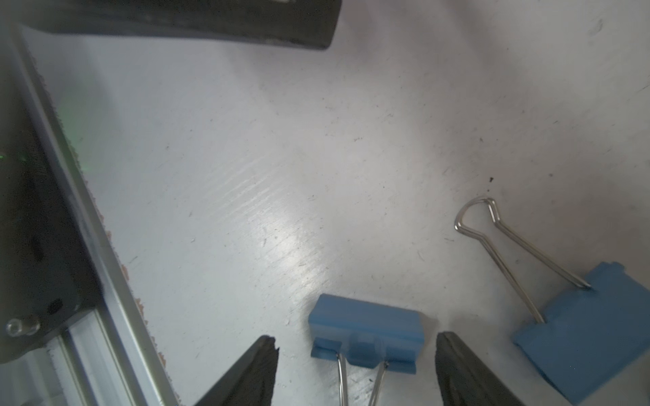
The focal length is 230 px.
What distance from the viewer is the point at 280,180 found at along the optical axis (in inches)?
4.90

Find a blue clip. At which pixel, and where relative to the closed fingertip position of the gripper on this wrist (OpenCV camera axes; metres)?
[366, 330], offset (0.007, -0.003, 0.004)

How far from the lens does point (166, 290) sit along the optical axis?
0.129m

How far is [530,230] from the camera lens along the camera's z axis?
10.7cm

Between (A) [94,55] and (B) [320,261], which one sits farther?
(A) [94,55]

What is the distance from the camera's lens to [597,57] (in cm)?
10.8

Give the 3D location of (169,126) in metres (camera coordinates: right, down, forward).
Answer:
(-0.101, -0.047, 0.135)

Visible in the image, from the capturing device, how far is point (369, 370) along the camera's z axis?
11.2 cm

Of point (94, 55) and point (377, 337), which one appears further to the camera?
point (94, 55)

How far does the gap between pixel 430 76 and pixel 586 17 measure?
76mm

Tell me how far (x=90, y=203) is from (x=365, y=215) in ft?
0.544

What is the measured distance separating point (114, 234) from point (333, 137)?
141 mm

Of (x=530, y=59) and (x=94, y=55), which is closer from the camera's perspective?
(x=530, y=59)

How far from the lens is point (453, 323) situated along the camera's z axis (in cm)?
10.9

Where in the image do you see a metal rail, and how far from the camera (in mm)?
(105, 274), 131 mm

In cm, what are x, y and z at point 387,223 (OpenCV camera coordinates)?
(2.5, 0.6, 11.6)

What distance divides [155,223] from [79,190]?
5.4 cm

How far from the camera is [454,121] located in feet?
0.376

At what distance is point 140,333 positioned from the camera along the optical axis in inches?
5.03
